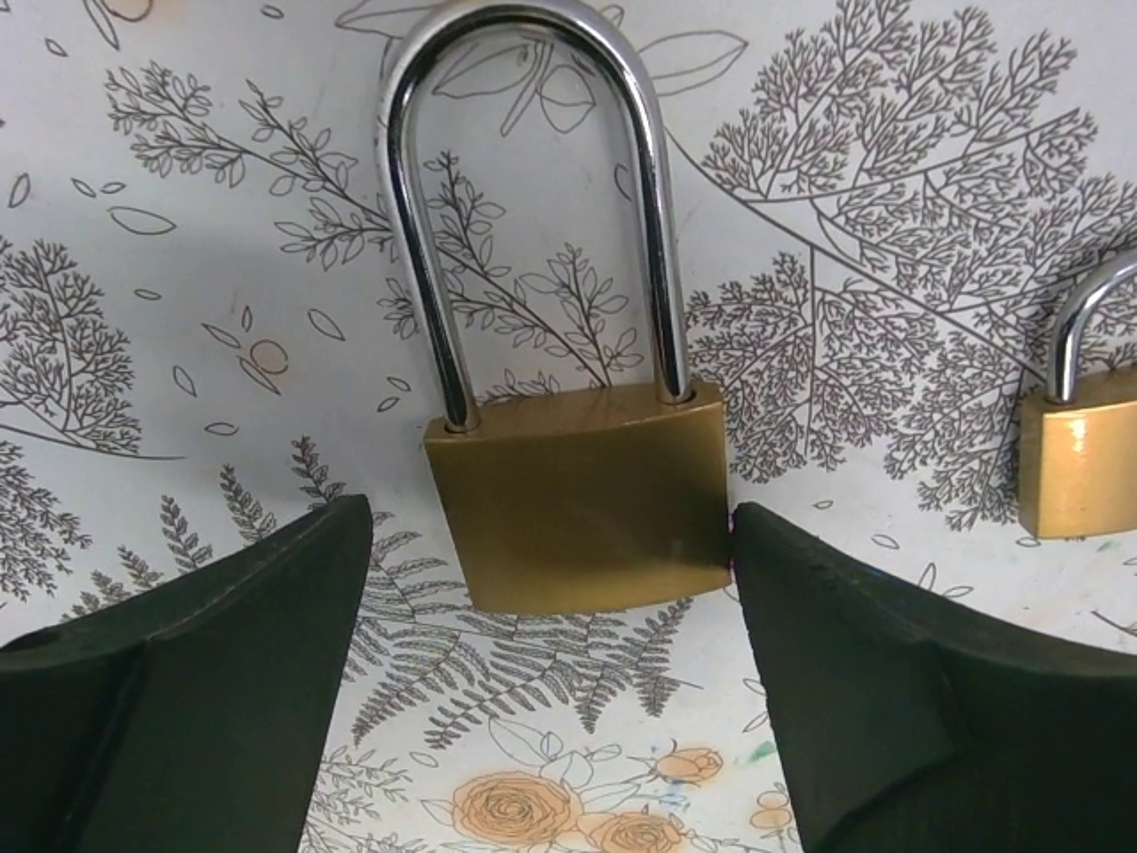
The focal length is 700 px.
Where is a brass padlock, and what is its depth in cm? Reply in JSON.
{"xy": [587, 505], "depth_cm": 13.7}
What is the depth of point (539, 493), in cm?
13.7
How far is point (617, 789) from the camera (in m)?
0.208
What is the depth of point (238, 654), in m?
0.091
